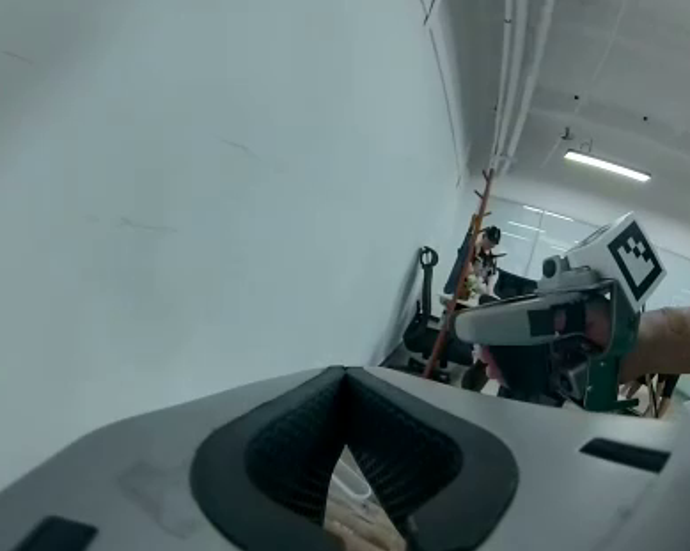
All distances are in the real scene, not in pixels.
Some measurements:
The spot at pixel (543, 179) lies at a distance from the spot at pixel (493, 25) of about 2.7 m.
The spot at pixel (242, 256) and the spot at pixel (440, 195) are 2.1 m apart.
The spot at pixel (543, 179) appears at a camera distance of 3.5 m.
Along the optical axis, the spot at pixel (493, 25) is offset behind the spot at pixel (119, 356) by 1.3 m.
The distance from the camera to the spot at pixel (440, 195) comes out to 2.2 m.
